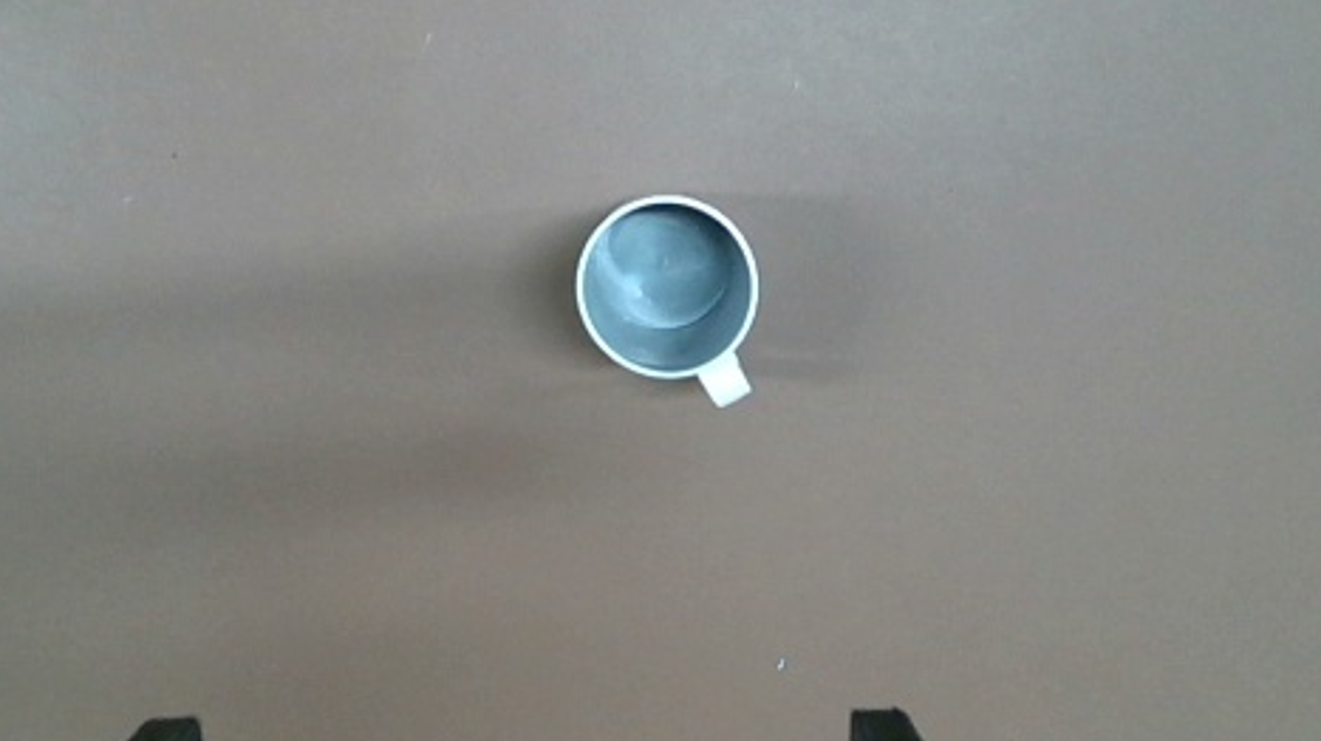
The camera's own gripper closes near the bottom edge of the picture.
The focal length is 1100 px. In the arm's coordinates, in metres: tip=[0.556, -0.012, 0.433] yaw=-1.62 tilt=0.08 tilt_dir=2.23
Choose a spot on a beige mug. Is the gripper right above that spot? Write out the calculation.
Beige mug: pixel (671, 287)
Going straight down, the gripper lands at: (622, 313)
Gap right in the image ≈ 0.025 m
Gap up in the image ≈ 0.013 m
Image right, in the arm's axes = (cos(yaw), sin(yaw)) = (cos(-1.62), sin(-1.62)) = (-0.049, -0.999)
Image up, in the arm's axes = (-sin(yaw), cos(yaw)) = (0.999, -0.049)
Move = gap right · image right + gap up · image up = 0.025 · (-0.049, -0.999) + 0.013 · (0.999, -0.049) = (0.012, -0.026) m
Goal = tip + move = (0.556, -0.012) + (0.012, -0.026) = (0.568, -0.038) m
Distance to move = √(0.012² + (-0.026)²) = 0.029 m
Lined up (within 0.02 m)? 0.029 ≥ 0.02, so no
